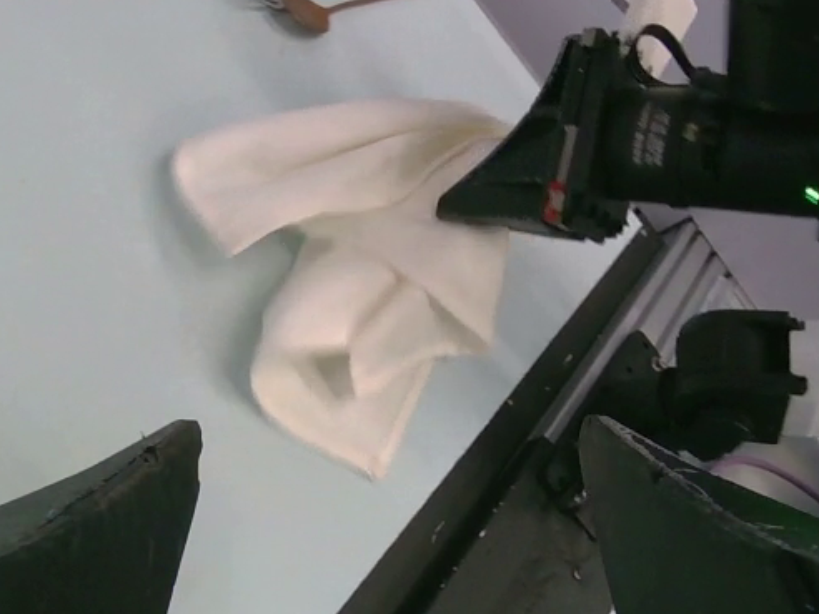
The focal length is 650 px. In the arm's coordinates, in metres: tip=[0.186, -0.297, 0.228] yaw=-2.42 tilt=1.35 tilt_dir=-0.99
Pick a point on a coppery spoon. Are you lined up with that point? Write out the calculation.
Coppery spoon: at (305, 14)
Going straight down, the gripper lands at: (160, 549)
Gap right in the image ≈ 0.046 m
Gap up in the image ≈ 0.390 m
Image right, in the arm's axes = (cos(yaw), sin(yaw)) = (cos(-2.42), sin(-2.42)) = (-0.751, -0.661)
Image up, in the arm's axes = (-sin(yaw), cos(yaw)) = (0.661, -0.751)
Move = gap right · image right + gap up · image up = 0.046 · (-0.751, -0.661) + 0.390 · (0.661, -0.751) = (0.223, -0.323) m
New position = tip + move = (0.186, -0.297) + (0.223, -0.323) = (0.409, -0.620) m
Distance to move = √(0.223² + (-0.323)²) = 0.393 m
Lined up (within 0.02 m)? 0.393 ≥ 0.02, so no
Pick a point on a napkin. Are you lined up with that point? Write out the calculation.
Napkin: at (388, 268)
Going straight down, the gripper lands at: (160, 549)
Gap right in the image ≈ 0.090 m
Gap up in the image ≈ 0.154 m
Image right, in the arm's axes = (cos(yaw), sin(yaw)) = (cos(-2.42), sin(-2.42)) = (-0.751, -0.661)
Image up, in the arm's axes = (-sin(yaw), cos(yaw)) = (0.661, -0.751)
Move = gap right · image right + gap up · image up = 0.090 · (-0.751, -0.661) + 0.154 · (0.661, -0.751) = (0.034, -0.175) m
New position = tip + move = (0.186, -0.297) + (0.034, -0.175) = (0.220, -0.472) m
Distance to move = √(0.034² + (-0.175)²) = 0.178 m
Lined up (within 0.02 m)? 0.178 ≥ 0.02, so no
